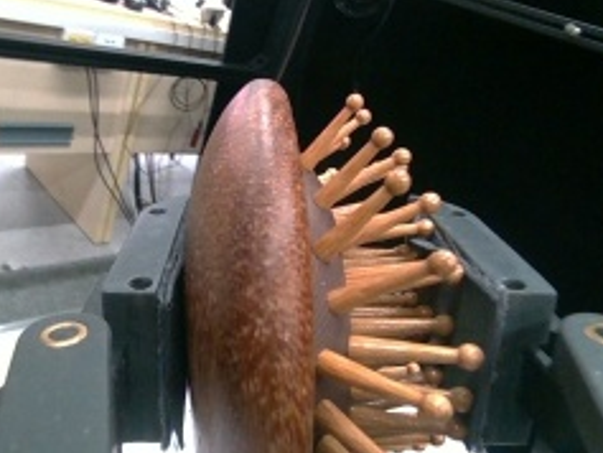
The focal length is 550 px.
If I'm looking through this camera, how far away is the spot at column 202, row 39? 1.55 meters or so.
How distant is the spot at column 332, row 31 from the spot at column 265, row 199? ~1.42 meters
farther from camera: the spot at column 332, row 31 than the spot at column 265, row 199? yep
